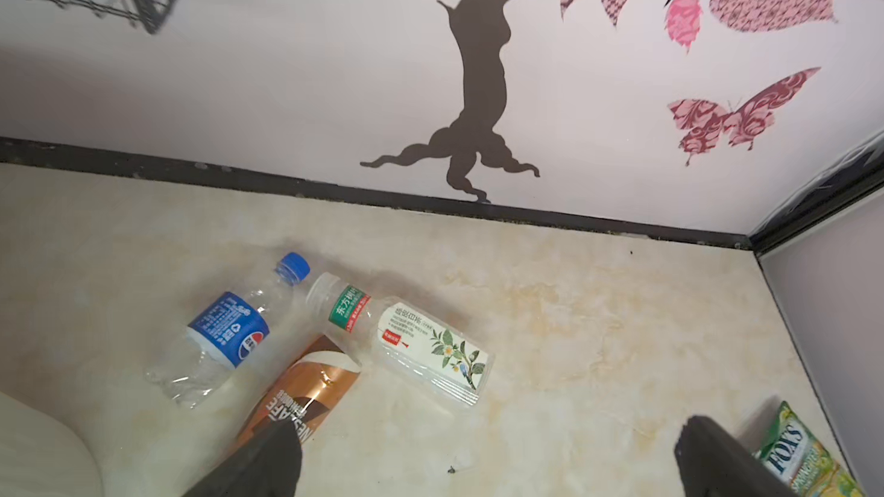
Operator: The blue label — how far ahead of the fingertips along the approach axis? Answer in inches. Answer in JSON.
Robot: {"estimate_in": 9.0}
Operator: What lateral offset separates the blue label from the gripper's fingertips? Answer in inches. Answer in JSON. Use signs: + is right.
Robot: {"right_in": -9.2}
